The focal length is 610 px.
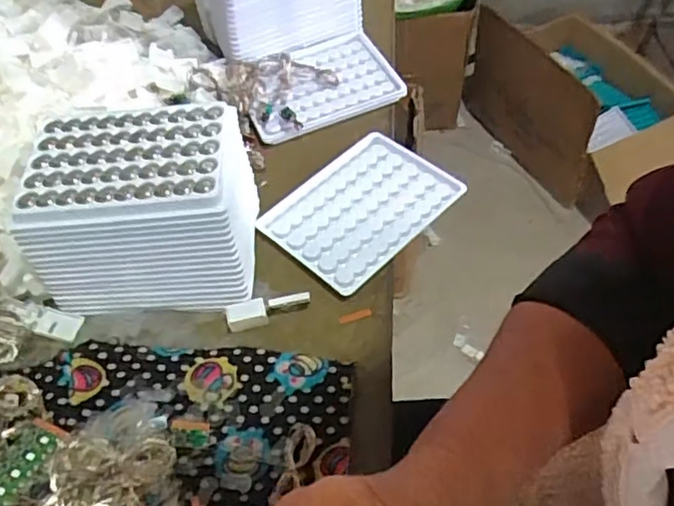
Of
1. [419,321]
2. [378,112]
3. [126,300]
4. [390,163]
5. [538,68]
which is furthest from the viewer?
[538,68]

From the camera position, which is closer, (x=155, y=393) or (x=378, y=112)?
(x=155, y=393)

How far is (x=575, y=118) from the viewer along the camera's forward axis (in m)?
1.371

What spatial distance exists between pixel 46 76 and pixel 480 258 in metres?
0.946

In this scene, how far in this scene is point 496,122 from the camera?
4.697ft

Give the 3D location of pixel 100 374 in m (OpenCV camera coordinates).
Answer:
(-0.146, 0.075, 0.375)

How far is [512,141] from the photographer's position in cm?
143.3

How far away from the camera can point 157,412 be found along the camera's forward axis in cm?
36.2

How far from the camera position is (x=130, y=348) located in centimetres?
39.0

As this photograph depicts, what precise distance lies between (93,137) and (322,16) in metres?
0.253

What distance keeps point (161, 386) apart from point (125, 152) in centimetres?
14.6

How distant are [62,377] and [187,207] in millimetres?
136

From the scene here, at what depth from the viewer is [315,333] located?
0.391 metres

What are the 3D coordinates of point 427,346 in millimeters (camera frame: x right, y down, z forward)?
(171, 177, 1156)

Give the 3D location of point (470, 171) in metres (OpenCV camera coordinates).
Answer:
(0.300, -0.184, 1.373)

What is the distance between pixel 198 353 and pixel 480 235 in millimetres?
953

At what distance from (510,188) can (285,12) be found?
92.6 cm

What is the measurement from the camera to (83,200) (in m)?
0.357

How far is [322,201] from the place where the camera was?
45.4 cm

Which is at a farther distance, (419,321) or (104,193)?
(419,321)

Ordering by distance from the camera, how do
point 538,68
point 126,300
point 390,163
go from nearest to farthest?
point 126,300, point 390,163, point 538,68

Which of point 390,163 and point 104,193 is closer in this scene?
point 104,193

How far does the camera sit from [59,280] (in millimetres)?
388
